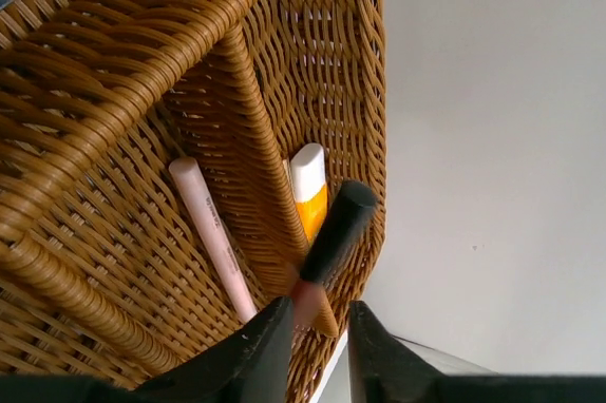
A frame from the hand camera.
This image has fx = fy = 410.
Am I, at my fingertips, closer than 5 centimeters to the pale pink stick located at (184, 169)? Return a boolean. false
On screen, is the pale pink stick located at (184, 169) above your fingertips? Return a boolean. true
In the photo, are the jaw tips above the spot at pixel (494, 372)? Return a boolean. true
